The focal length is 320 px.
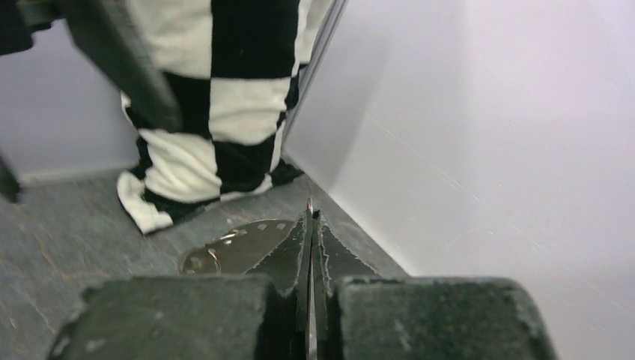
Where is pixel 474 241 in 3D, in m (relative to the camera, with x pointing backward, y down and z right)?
(-0.687, 0.129, 0.338)

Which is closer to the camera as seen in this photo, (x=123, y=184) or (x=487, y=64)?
(x=123, y=184)

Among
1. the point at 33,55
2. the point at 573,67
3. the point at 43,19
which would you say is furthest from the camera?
the point at 573,67

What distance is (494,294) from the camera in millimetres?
32

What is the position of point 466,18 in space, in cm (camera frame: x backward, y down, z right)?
(-64.7, -32.7, 30.2)

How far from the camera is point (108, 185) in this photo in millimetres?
597

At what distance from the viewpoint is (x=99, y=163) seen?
64.2 cm

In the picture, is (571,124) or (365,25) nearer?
(571,124)

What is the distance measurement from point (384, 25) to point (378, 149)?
0.955ft

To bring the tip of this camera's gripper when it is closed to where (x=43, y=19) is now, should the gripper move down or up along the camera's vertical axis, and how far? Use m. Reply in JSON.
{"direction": "up", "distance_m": 0.087}

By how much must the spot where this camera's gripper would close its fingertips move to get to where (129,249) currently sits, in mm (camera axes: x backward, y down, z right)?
(-363, 92, -295)

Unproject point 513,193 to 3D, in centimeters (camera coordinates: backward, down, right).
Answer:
(-63.0, 2.5, 38.7)

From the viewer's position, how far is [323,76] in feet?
2.926

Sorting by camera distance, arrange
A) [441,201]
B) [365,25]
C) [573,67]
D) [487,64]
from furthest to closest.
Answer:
[365,25] > [441,201] > [487,64] > [573,67]

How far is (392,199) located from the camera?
31.47 inches

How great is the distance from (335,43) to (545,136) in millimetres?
533

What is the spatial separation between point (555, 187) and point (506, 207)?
0.090m

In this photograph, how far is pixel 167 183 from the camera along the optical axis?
22.92 inches

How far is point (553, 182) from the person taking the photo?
58.7 cm

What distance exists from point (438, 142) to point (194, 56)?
1.700 feet

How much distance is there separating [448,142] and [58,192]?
2.442ft

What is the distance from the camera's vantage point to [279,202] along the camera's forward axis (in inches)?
30.50

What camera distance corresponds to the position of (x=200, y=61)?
18.55 inches

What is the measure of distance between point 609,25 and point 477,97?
213 mm

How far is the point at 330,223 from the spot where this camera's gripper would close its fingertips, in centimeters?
64.8

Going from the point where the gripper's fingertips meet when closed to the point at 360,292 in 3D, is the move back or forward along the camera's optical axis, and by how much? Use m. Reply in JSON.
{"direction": "back", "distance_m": 0.117}

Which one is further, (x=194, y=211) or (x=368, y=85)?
(x=368, y=85)
